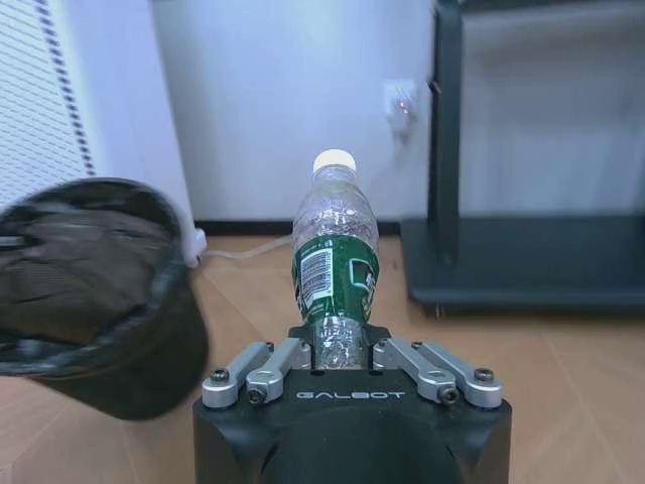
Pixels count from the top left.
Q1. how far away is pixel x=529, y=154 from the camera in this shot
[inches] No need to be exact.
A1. 40

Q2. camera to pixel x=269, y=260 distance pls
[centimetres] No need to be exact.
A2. 111

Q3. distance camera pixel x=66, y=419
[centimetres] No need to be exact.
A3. 62

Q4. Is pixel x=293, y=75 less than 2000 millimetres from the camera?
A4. Yes.

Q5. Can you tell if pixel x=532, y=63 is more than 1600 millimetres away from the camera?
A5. No.

